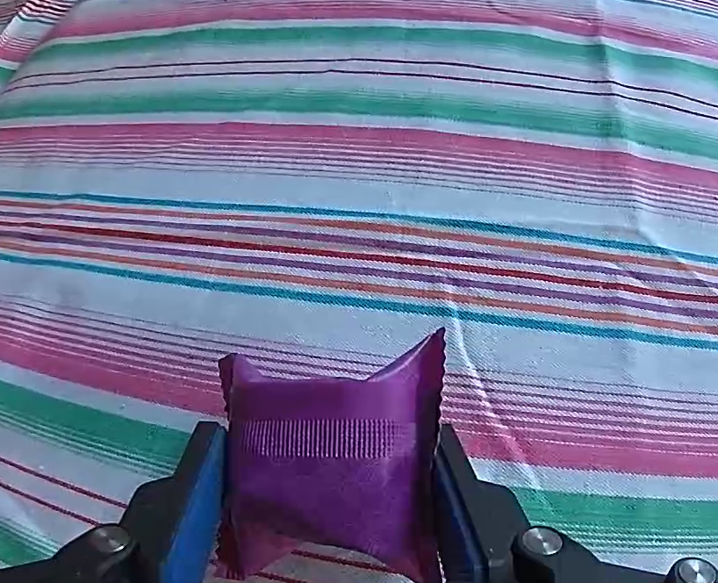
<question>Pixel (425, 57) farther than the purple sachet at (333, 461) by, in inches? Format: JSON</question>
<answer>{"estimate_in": 4}</answer>
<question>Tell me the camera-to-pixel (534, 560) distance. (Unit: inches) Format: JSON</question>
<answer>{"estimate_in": 3}</answer>
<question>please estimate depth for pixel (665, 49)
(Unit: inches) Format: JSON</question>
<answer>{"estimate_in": 8}</answer>
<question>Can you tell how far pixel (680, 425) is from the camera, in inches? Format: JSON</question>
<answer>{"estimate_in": 5}</answer>
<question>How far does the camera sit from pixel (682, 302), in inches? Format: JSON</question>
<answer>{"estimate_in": 6}</answer>
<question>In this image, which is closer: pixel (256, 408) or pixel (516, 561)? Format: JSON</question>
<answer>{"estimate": "pixel (516, 561)"}</answer>
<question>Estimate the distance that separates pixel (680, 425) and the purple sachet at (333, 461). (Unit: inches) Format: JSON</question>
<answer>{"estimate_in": 4}</answer>
